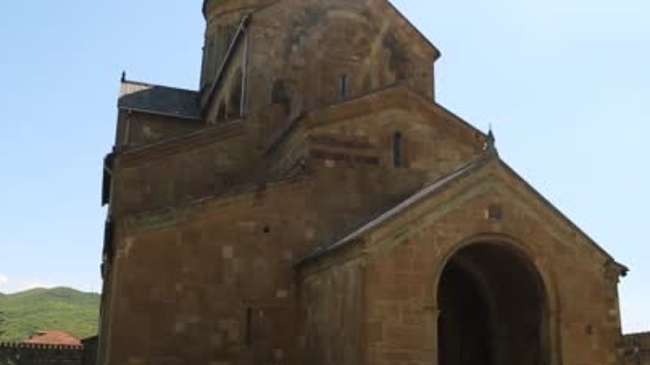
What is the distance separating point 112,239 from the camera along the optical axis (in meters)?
17.7

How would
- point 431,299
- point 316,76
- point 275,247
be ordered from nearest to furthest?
point 431,299, point 275,247, point 316,76

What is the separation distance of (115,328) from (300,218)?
4.81m

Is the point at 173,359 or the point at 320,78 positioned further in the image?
the point at 320,78

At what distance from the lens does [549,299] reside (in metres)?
14.8

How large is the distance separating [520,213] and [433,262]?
87.8 inches

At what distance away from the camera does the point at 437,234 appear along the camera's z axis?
563 inches

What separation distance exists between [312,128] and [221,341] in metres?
5.53

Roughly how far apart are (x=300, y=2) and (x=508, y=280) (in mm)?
10755

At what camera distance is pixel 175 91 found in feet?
98.0

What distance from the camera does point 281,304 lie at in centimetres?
1697

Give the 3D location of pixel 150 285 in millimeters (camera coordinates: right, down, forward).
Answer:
(-3787, 2226, 16116)

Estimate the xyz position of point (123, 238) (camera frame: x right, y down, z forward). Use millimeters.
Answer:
(-4387, 1207, 16118)

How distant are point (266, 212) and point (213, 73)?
14.3 metres

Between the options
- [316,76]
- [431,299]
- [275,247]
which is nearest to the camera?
[431,299]

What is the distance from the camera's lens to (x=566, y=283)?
15.0 metres

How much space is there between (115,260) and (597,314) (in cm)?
1038

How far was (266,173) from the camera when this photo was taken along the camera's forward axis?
20718 millimetres

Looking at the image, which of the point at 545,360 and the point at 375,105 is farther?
the point at 375,105

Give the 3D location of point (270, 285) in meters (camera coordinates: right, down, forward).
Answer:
(-1.26, 2.37, 17.00)

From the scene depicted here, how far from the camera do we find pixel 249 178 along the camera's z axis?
20.8 meters

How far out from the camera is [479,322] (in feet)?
57.6
